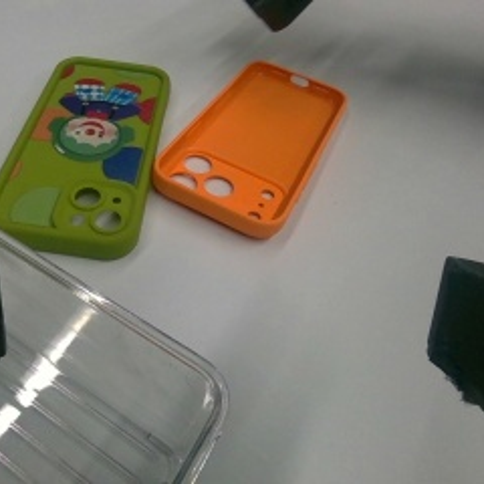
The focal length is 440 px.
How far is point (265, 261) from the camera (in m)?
0.218
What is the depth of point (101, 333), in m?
0.185
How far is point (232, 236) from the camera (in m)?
0.225
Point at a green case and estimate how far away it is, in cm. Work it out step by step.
Pixel: (79, 160)
Edge pixels: (14, 141), (152, 170)
Size in the image = sqrt((152 - 14)**2 + (170 - 141)**2) = 141 px
Actual size ~ 7.6 cm
Distance from the camera = focal length * actual size / size in the image = 440 * 7.6 / 141 = 23.7 cm
